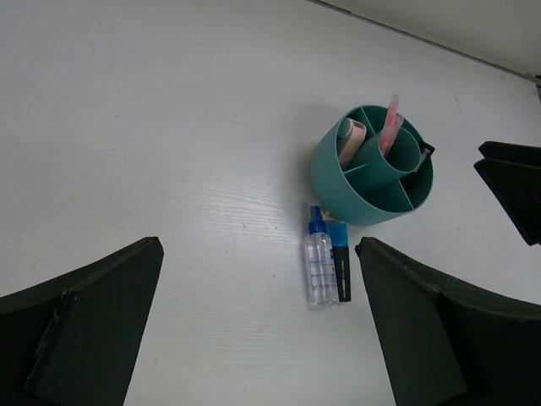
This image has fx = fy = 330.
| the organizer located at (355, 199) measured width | 164 mm |
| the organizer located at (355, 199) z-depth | 394 mm |
